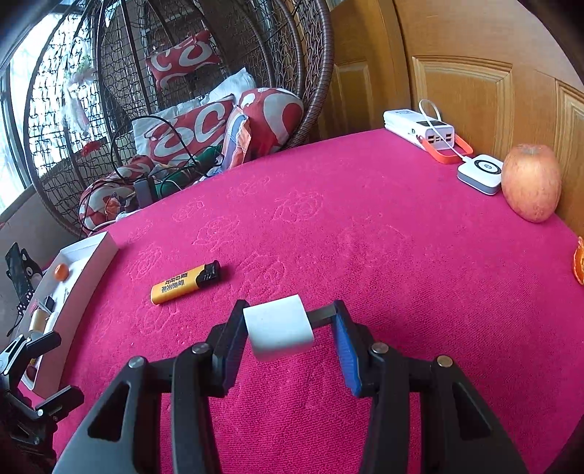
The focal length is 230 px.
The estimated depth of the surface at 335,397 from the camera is 10.5 centimetres.
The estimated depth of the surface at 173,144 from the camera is 68.2 centimetres.
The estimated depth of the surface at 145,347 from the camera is 15.9 centimetres.
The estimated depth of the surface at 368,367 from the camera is 7.0 centimetres.
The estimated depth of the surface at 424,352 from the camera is 10.7 centimetres.
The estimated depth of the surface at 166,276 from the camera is 22.4 centimetres.
